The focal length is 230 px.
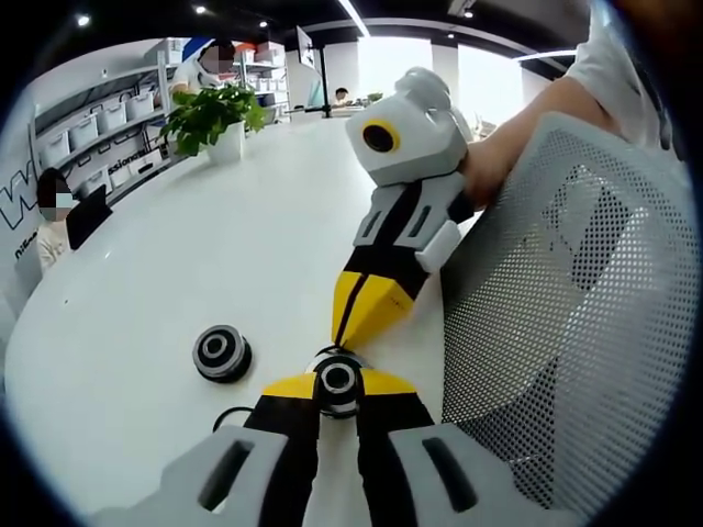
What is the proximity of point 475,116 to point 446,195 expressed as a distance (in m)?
4.957

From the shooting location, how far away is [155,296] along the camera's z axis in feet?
0.647

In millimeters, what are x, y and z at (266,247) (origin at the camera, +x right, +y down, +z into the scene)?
(-94, -23, 253)

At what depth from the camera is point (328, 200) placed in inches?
13.21

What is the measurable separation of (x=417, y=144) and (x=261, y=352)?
0.179m

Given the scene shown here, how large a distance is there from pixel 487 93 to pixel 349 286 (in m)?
5.108

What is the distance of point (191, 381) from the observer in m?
0.131

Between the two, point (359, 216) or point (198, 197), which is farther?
point (198, 197)

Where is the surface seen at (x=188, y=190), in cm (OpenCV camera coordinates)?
(-41.2, -19.9, 47.0)

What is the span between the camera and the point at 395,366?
0.145 m

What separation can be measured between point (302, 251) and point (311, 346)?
0.372 ft

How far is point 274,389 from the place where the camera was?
0.283 ft

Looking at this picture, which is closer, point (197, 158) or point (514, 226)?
point (514, 226)

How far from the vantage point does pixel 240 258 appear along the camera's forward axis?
24.0 cm

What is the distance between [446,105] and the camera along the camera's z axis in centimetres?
11.8

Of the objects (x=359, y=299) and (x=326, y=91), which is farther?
(x=326, y=91)

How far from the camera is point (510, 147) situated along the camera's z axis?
15.4cm
